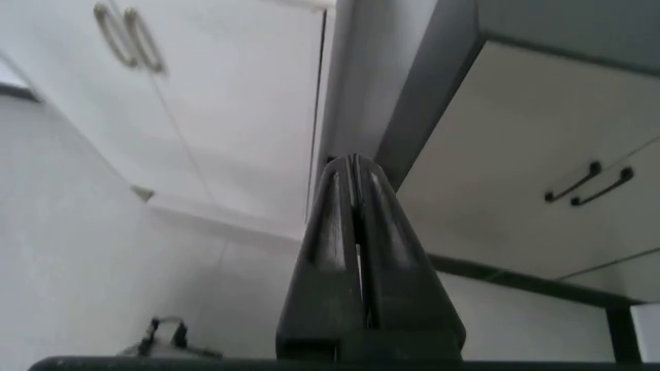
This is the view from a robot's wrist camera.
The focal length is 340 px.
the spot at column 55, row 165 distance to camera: 1.169 meters.
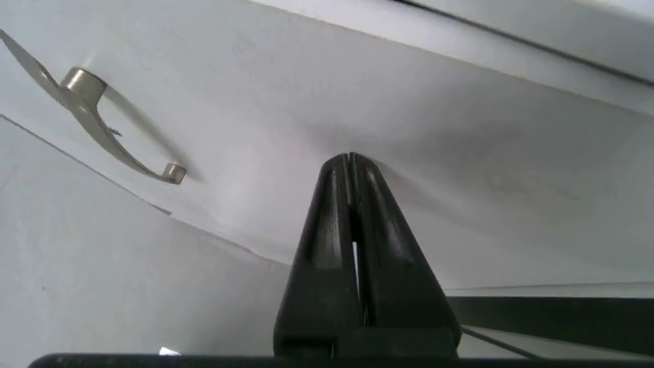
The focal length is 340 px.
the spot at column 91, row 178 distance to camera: 0.907 meters.
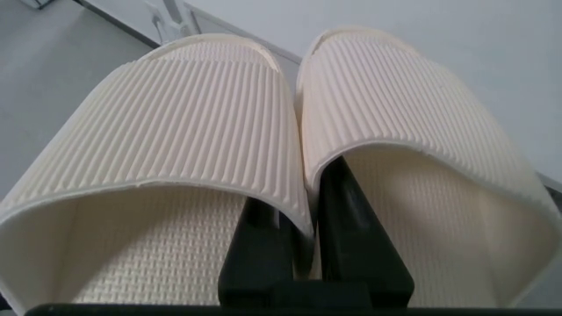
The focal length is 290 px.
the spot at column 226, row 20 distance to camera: 0.414 meters.
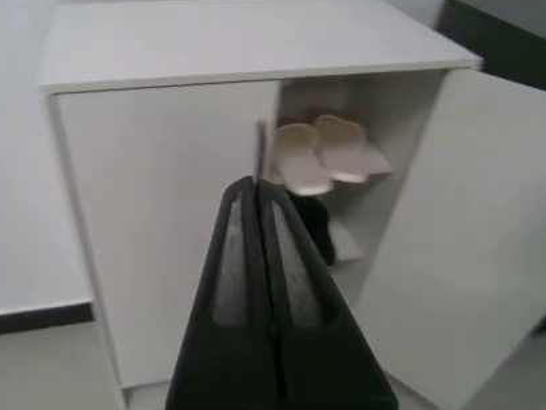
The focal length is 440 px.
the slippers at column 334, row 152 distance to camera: 0.733 meters.
